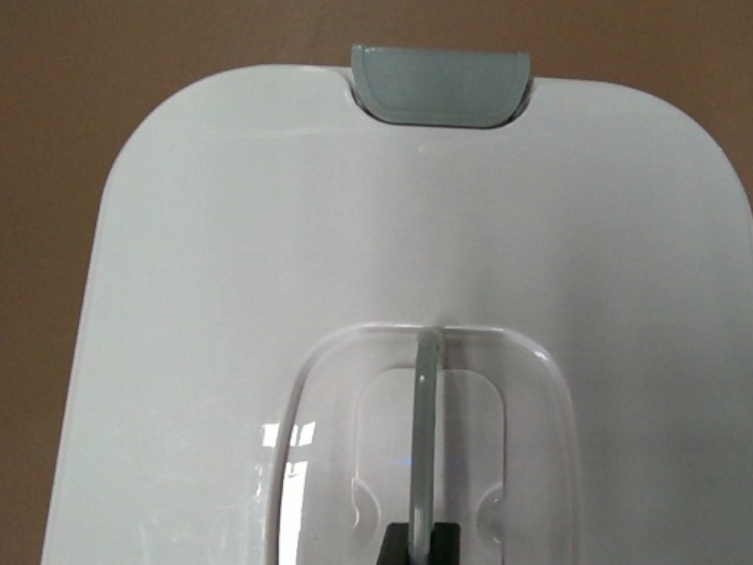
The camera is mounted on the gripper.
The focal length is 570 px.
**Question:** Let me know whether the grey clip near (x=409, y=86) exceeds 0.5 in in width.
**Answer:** yes

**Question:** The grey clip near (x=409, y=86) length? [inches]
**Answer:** 2.4

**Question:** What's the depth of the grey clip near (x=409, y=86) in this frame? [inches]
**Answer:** 8.0

